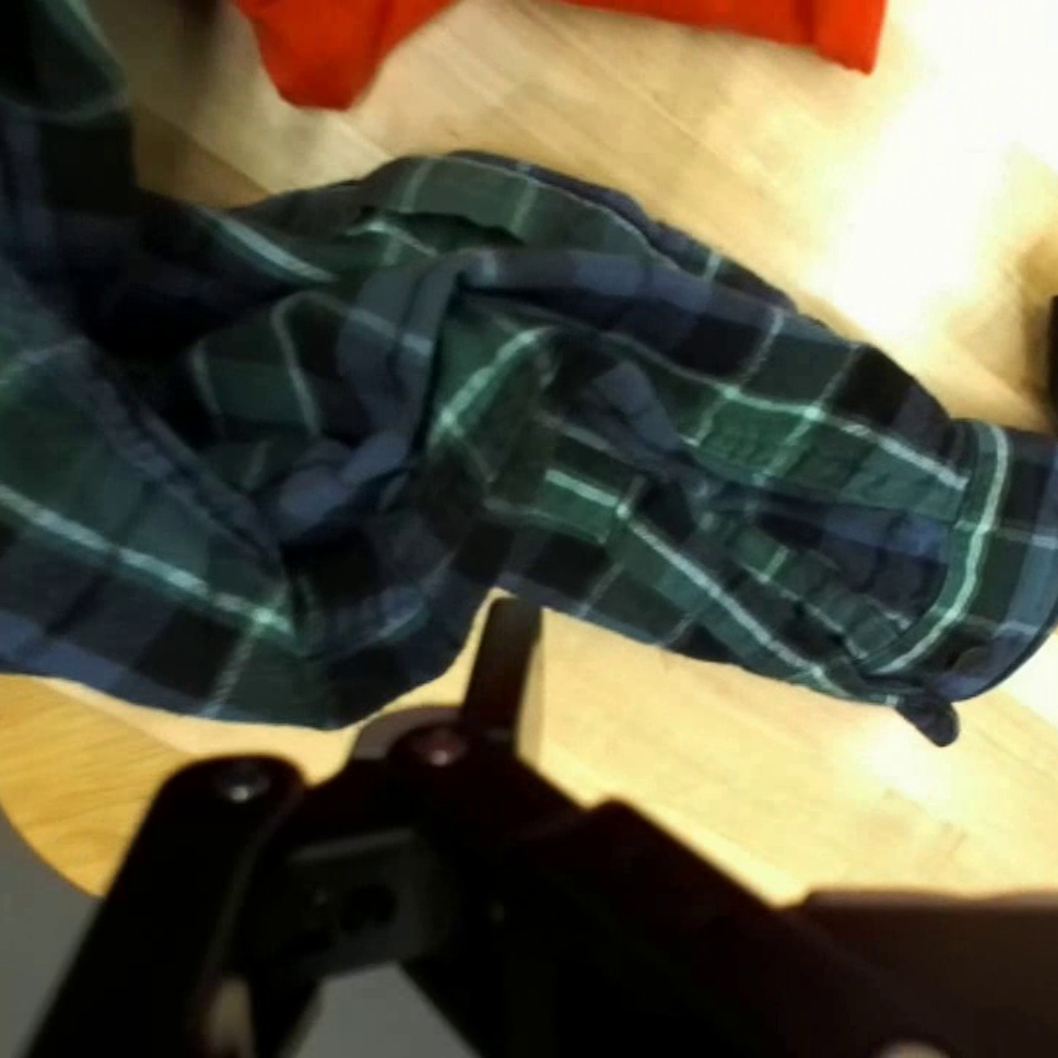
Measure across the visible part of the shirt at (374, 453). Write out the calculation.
Physical size ~ 14.3 cm
Edge pixels: (328, 723), (426, 157)
Size in pixels = sqrt((426 - 328)**2 + (723 - 157)**2) = 574 px
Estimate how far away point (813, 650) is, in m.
0.311
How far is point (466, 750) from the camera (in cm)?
11.3
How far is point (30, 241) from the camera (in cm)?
21.8
